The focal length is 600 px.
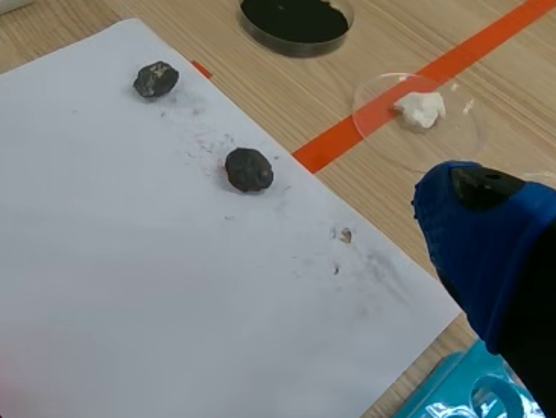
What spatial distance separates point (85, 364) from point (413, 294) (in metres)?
0.174

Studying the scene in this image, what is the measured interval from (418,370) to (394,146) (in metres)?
0.148

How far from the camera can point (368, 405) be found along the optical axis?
292 millimetres

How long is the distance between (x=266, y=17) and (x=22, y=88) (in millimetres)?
185

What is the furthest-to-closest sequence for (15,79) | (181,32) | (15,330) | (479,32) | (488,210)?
(479,32) → (181,32) → (15,79) → (15,330) → (488,210)

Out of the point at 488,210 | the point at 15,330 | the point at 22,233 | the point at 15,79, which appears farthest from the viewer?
the point at 15,79

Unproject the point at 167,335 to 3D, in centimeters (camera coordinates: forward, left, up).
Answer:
(29.5, 5.4, -6.2)

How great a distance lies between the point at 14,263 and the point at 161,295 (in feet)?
0.255

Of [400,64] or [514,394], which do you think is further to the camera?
[400,64]

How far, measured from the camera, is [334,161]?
376 mm

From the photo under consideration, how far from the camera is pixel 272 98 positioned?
0.400 m

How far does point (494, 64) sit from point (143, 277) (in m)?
0.315

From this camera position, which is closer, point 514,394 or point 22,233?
point 514,394

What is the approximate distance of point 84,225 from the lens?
0.321 m

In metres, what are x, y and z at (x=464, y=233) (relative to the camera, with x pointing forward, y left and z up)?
(0.106, -0.032, -0.004)

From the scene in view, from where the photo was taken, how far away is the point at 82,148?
350 mm

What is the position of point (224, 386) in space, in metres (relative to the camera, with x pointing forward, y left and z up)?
(0.285, 0.026, -0.083)

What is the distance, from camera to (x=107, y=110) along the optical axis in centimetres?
37.0

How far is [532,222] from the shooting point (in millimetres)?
90

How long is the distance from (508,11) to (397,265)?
288 millimetres

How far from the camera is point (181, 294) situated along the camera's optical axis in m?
0.308

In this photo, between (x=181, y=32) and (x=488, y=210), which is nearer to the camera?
(x=488, y=210)

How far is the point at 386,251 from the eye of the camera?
1.128 feet
